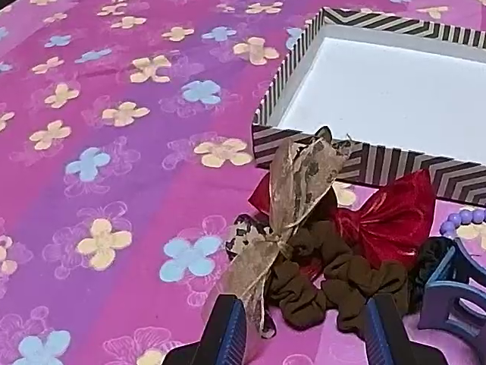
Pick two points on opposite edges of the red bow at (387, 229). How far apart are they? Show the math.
Physical size ≈ 5.4 cm
Opposite edges: (353, 246), (434, 208)
Apparent size = √((434 - 353)² + (246 - 208)²) = 89 px
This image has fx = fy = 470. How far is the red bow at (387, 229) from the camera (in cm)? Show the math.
Distance from the camera = focal length · physical size / apparent size = 470 · 5.4 / 89 = 28.5 cm
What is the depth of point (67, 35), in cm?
52.9
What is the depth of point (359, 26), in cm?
47.4
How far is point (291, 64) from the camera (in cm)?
39.7
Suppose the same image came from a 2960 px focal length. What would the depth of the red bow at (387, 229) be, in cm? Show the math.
Distance from the camera = focal length · physical size / apparent size = 2960 · 5.4 / 89 = 179.6 cm
